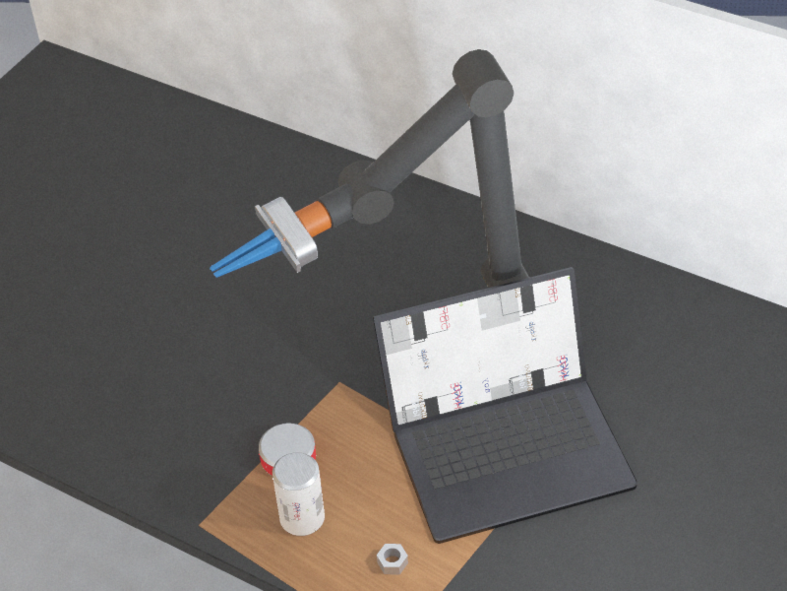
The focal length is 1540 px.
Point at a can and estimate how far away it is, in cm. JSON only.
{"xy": [298, 493], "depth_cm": 217.6}
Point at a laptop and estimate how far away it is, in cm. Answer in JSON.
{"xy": [497, 406], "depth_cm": 239.0}
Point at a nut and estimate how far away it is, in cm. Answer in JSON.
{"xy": [391, 552], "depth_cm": 222.0}
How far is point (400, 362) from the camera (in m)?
2.32
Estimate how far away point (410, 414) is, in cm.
236.1
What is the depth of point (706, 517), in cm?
225.1
